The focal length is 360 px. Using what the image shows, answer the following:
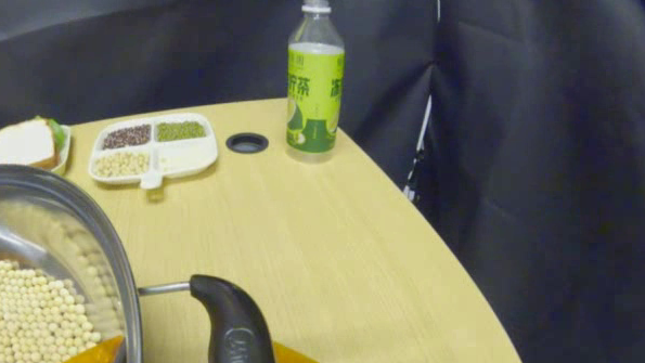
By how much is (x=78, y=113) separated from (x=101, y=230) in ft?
1.728

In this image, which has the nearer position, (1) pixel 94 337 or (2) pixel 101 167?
(1) pixel 94 337

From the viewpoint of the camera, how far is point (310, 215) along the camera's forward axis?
315 millimetres

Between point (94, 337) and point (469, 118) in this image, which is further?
point (469, 118)

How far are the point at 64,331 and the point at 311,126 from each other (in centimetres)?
30.6

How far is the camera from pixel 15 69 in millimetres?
398

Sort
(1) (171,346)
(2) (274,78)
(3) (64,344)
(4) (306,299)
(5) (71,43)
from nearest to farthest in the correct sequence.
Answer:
(3) (64,344)
(1) (171,346)
(4) (306,299)
(5) (71,43)
(2) (274,78)

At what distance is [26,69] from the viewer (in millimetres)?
409

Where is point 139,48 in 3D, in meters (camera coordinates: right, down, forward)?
(-0.288, -0.270, 0.495)

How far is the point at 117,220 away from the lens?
26.9 cm

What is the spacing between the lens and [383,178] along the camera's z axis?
1.257ft

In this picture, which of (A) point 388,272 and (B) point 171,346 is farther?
(A) point 388,272

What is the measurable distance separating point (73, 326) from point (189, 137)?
293 millimetres

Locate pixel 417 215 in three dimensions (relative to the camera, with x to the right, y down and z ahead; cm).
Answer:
(9.7, 3.4, 33.7)

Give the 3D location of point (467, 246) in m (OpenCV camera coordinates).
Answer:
(0.365, 0.159, 0.781)

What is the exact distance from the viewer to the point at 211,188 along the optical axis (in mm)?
329

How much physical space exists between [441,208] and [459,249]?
0.401 feet

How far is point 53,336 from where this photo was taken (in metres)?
0.130

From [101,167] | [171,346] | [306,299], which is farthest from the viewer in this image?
[101,167]

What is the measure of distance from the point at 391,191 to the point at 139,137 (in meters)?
0.303

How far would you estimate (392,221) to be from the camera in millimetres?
323

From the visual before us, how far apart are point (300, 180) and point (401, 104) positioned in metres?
0.524

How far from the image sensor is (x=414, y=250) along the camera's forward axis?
29.4 cm
